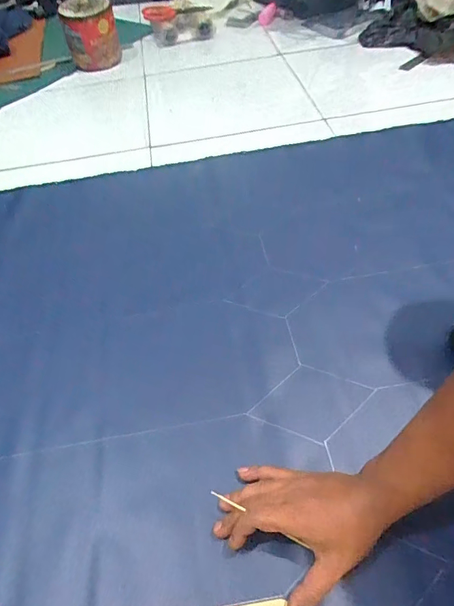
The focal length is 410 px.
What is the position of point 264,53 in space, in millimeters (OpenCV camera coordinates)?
(108, -719, 1180)

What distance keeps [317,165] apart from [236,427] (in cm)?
52.2

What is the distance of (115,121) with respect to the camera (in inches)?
44.82

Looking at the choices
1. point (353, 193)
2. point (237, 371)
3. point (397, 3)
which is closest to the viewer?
point (237, 371)

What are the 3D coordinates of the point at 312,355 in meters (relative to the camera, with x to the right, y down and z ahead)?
(0.113, 0.070, 0.545)

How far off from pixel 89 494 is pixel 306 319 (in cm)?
35.0

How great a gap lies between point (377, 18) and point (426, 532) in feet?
4.884

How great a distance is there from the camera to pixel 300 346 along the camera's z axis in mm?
553

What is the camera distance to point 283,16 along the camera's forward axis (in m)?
1.277

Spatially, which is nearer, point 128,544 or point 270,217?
point 128,544

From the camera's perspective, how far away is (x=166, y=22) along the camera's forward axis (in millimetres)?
1214

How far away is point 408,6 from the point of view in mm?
1353

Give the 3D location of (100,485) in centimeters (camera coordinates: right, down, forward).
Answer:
(-14.5, 20.9, 47.3)

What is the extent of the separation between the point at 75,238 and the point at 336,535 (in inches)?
23.68

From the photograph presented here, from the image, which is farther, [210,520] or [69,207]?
[69,207]

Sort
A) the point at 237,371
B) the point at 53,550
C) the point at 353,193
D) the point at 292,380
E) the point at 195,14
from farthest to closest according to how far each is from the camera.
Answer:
the point at 195,14 > the point at 353,193 > the point at 237,371 > the point at 292,380 > the point at 53,550

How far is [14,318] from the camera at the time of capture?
64.6cm

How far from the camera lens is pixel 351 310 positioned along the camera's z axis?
58.6 centimetres

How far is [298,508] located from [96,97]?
3.671 feet

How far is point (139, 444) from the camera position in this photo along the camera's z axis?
49.1cm

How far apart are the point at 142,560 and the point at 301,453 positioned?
0.204 metres

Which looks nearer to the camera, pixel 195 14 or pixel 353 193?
pixel 353 193

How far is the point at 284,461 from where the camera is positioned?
480mm
